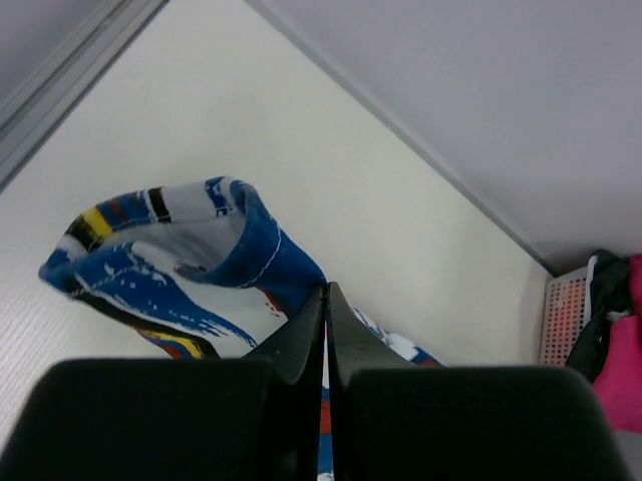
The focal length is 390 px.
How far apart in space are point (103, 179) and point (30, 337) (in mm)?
161

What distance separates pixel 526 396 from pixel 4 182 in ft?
1.488

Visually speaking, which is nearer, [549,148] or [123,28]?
[123,28]

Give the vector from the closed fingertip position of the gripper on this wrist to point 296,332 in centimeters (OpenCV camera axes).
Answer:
(-0.6, 0.3, -5.4)

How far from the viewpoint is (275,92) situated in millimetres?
529

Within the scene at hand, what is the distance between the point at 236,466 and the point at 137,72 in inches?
19.59

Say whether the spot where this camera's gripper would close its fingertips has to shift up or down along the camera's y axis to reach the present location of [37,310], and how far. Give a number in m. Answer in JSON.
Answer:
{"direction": "down", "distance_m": 0.043}

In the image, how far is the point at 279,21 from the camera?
1.819 feet

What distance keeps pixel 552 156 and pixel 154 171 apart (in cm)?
56.9

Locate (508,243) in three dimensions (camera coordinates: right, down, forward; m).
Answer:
(0.354, 0.002, 0.764)

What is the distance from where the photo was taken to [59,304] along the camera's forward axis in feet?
1.176

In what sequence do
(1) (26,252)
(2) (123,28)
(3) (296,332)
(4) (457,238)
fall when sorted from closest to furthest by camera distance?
(3) (296,332) → (1) (26,252) → (2) (123,28) → (4) (457,238)

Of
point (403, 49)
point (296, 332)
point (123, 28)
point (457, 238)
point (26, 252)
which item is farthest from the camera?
point (457, 238)

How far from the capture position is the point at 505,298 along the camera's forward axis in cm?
73.0

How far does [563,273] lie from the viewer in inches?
32.82

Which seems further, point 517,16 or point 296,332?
point 517,16

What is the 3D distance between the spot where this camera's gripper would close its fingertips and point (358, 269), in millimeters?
408

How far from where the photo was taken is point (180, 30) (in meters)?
0.470

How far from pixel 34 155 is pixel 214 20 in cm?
27.4

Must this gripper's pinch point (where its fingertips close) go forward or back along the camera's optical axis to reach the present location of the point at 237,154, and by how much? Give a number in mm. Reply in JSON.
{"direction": "forward", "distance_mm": 334}

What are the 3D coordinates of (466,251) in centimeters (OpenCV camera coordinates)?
(24.7, 1.6, 69.2)

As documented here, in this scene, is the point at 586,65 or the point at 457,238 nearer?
the point at 586,65

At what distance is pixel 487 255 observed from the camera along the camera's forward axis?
722 mm

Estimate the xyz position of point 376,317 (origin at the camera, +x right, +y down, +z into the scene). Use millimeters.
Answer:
(71, 106, 557)

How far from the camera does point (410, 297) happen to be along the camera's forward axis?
600 millimetres

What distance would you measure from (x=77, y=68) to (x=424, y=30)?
411 millimetres

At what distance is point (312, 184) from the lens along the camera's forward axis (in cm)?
53.5
